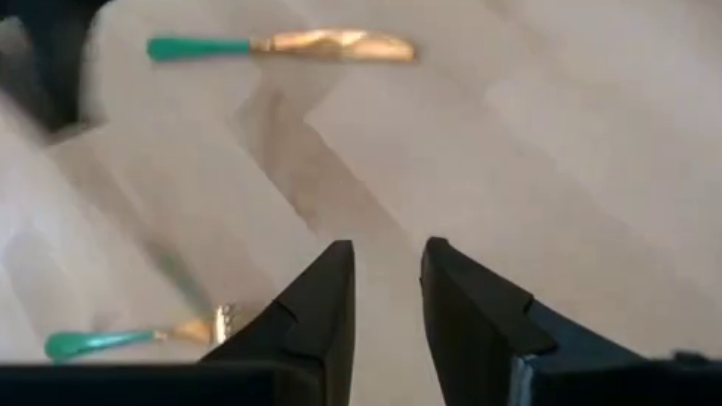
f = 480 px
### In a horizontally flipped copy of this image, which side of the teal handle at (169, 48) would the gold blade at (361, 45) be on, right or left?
Left

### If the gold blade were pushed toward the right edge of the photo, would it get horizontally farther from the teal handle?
Yes

